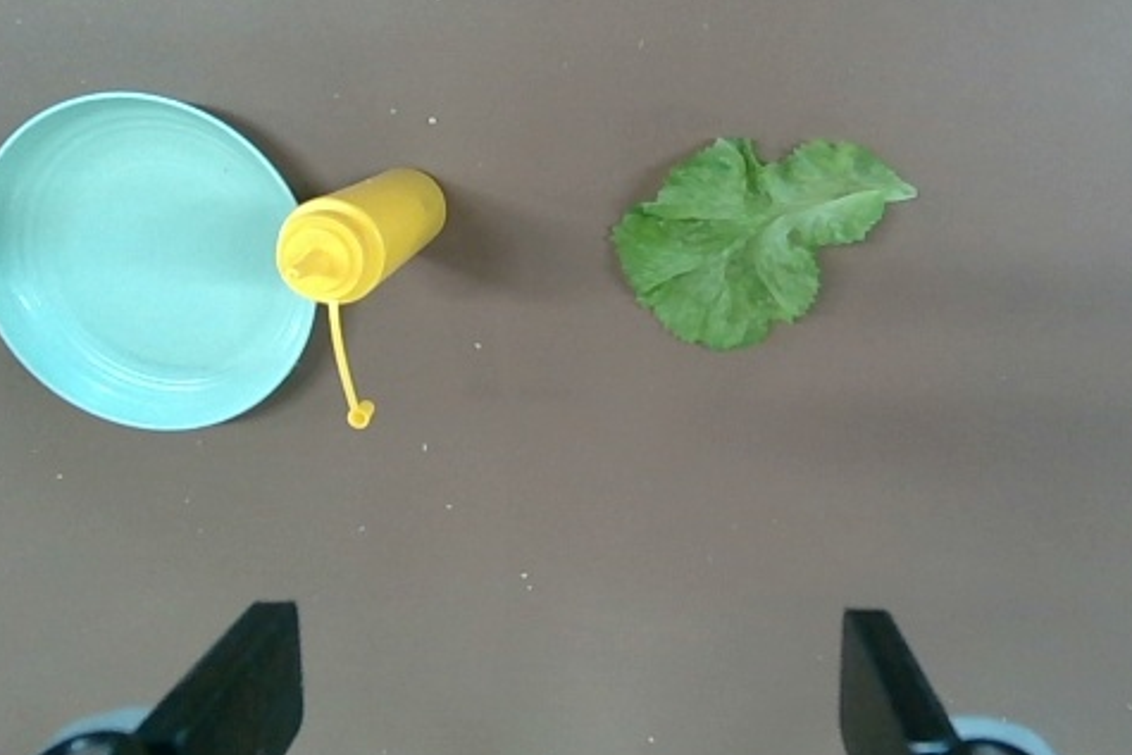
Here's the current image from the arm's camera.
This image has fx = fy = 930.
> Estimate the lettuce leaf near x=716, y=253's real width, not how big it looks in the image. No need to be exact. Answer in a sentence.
The estimated width of the lettuce leaf near x=716, y=253 is 6 in.
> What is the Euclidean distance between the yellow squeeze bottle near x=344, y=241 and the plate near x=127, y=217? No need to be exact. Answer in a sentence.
The distance of the yellow squeeze bottle near x=344, y=241 from the plate near x=127, y=217 is about 9 in.
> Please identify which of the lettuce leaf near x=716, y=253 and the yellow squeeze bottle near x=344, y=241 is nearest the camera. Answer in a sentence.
Between the lettuce leaf near x=716, y=253 and the yellow squeeze bottle near x=344, y=241, the one that comes first in depth is the yellow squeeze bottle.
